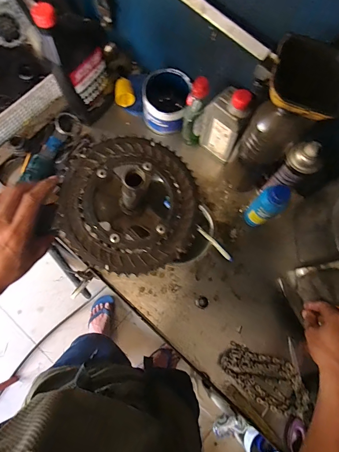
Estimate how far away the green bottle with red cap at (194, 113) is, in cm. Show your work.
Endpoints: (202, 76), (187, 144)
True size ~ 14.6 cm
Size in the image = sqrt((202 - 187)**2 + (144 - 76)**2) = 70 px
Focal length ~ 290 px
Distance = focal length * true size / size in the image = 290 * 14.6 / 70 = 60.5 cm
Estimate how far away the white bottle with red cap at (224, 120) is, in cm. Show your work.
Endpoints: (245, 89), (211, 153)
True size ~ 14.5 cm
Size in the image = sqrt((245 - 211)**2 + (153 - 89)**2) = 72 px
Distance = focal length * true size / size in the image = 290 * 14.5 / 72 = 58.4 cm
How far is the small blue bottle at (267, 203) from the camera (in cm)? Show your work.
Endpoints: (248, 225), (287, 185)
True size ~ 10.6 cm
Size in the image = sqrt((287 - 248)**2 + (225 - 185)**2) = 56 px
Distance = focal length * true size / size in the image = 290 * 10.6 / 56 = 54.9 cm
